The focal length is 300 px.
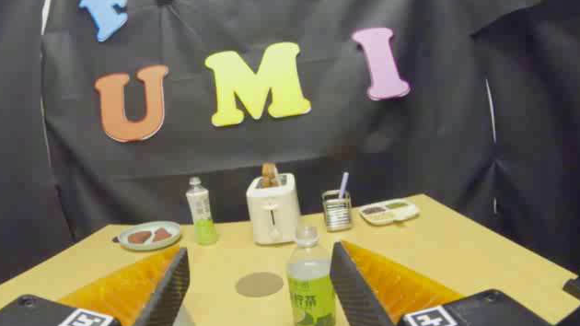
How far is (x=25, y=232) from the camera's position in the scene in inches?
28.97

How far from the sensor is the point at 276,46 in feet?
3.224

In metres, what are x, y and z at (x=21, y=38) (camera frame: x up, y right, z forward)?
(0.572, -1.145, 0.749)

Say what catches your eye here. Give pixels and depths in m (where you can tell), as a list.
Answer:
- small tray [388, 212]: 0.794 m
- white toaster [273, 208]: 0.715 m
- round brown coaster [259, 284]: 0.530 m
- straw [343, 184]: 0.842 m
- clear bottle [311, 289]

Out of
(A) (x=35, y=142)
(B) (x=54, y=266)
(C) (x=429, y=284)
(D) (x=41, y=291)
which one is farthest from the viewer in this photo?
(A) (x=35, y=142)

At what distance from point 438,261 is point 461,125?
71.6cm

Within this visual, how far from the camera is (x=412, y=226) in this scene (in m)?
0.687

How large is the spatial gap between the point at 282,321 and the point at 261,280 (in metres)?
0.156

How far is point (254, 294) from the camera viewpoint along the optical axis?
1.605 feet

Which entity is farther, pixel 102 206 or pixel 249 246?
pixel 102 206

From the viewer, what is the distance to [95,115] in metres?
0.961

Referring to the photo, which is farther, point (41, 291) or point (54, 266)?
point (54, 266)

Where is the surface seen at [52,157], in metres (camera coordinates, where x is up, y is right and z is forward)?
(-0.011, -0.968, 0.935)

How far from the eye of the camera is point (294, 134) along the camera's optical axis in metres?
1.001

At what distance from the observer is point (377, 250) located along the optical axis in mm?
598

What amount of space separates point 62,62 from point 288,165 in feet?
3.521

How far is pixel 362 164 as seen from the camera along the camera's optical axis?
101.2 cm

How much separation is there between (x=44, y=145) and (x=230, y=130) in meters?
0.805
